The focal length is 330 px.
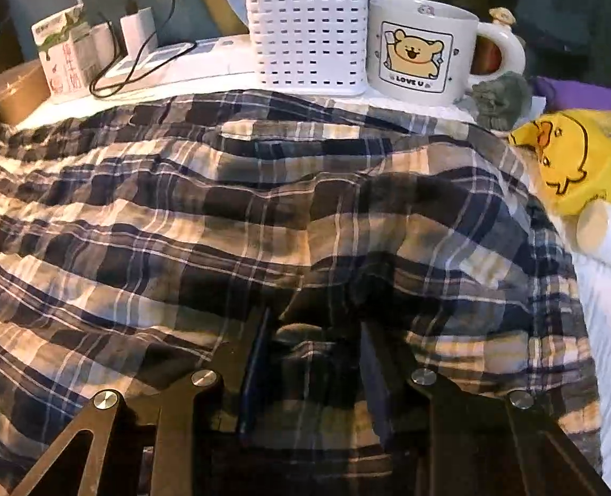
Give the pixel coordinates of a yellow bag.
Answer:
[603, 162]

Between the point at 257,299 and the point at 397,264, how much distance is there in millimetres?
50

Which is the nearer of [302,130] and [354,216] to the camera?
[354,216]

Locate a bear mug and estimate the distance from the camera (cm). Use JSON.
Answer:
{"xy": [422, 50], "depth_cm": 20.5}

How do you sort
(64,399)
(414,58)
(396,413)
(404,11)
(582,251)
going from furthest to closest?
(414,58) → (404,11) → (582,251) → (64,399) → (396,413)

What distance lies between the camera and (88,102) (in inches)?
11.35

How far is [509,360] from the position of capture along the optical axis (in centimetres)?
9.3

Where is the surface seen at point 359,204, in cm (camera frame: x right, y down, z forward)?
(1.9, -1.5, 11.2)

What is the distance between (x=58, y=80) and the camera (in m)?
0.28

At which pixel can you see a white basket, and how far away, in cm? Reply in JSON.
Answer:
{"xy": [308, 29], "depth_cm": 20.7}

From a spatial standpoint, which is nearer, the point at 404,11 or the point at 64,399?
the point at 64,399

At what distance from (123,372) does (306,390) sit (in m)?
0.07

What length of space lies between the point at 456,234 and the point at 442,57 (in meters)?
0.19

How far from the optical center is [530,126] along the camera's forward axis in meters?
0.17

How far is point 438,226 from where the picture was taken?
100 mm

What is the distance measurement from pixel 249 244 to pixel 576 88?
360 millimetres

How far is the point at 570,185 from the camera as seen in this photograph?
140mm

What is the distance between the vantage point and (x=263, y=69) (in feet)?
0.79

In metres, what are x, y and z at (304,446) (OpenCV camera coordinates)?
(-0.001, 0.060, 0.085)

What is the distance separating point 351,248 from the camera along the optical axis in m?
0.11
